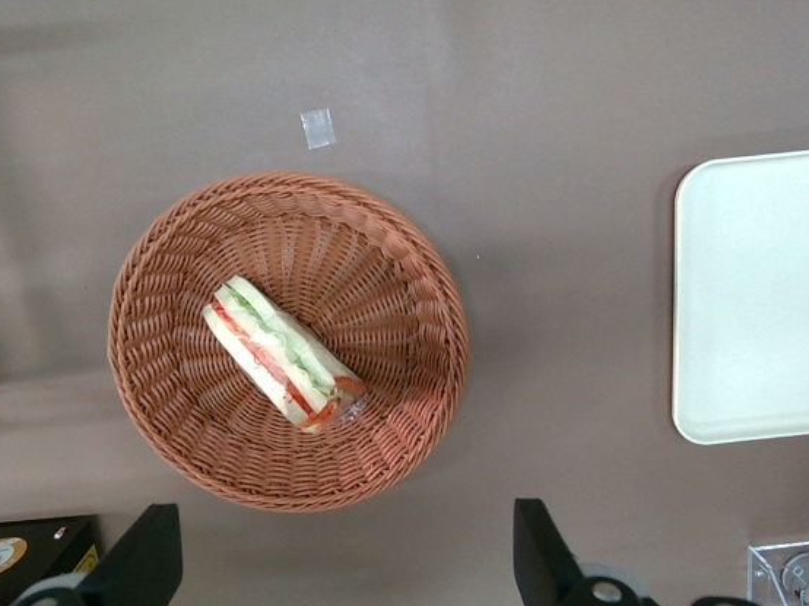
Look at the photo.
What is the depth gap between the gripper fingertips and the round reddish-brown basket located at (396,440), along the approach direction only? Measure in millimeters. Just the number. 325
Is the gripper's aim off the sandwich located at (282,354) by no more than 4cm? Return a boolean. false
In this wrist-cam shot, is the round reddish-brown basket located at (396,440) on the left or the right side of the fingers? right
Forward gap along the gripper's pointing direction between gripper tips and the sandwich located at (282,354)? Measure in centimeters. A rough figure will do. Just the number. 26
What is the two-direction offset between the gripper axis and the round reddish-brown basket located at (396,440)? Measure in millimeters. 24 right, then 126 down
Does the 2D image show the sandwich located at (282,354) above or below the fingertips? above
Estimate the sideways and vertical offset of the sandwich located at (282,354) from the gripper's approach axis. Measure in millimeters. 64 left, then 31 down
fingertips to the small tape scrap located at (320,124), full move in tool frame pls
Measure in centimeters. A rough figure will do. 4 left, then 15 up, then 35 forward
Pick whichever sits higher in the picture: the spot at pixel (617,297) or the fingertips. the spot at pixel (617,297)
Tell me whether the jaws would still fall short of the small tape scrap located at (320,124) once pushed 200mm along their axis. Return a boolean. true
